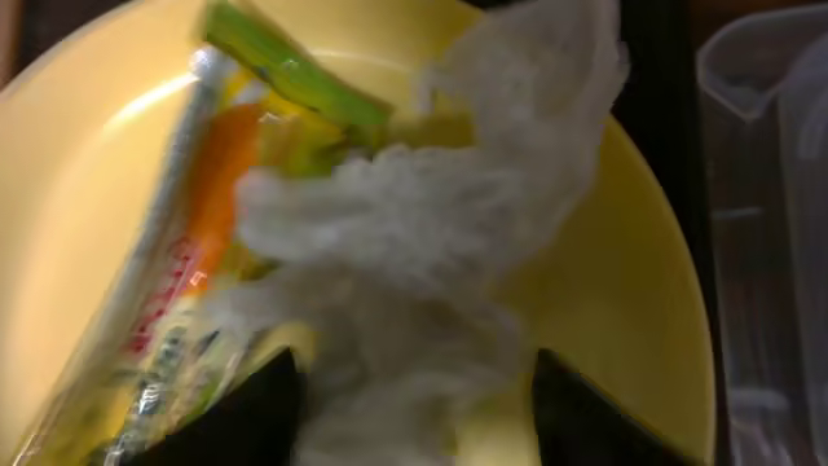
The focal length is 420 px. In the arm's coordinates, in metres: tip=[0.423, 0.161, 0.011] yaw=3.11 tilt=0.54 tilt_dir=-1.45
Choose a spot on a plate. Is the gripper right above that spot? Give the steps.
Plate: at (604, 295)
Going straight down, the gripper lands at: (409, 385)
Gap right in the picture ≈ 0.046 m
Gap up in the picture ≈ 0.020 m
Picture right, in the arm's axes = (cos(yaw), sin(yaw)) = (cos(3.11), sin(3.11)) = (-1.000, 0.032)
Picture up, in the arm's axes = (-sin(yaw), cos(yaw)) = (-0.032, -1.000)
Move = gap right * picture right + gap up * picture up = 0.046 * (-1.000, 0.032) + 0.020 * (-0.032, -1.000) = (-0.047, -0.019) m
Goal = tip + move = (0.423, 0.161) + (-0.047, -0.019) = (0.376, 0.142) m
Length of the move = sqrt((-0.047)^2 + (-0.019)^2) = 0.051 m
Lined up (within 0.02 m)? 0.051 >= 0.02, so no
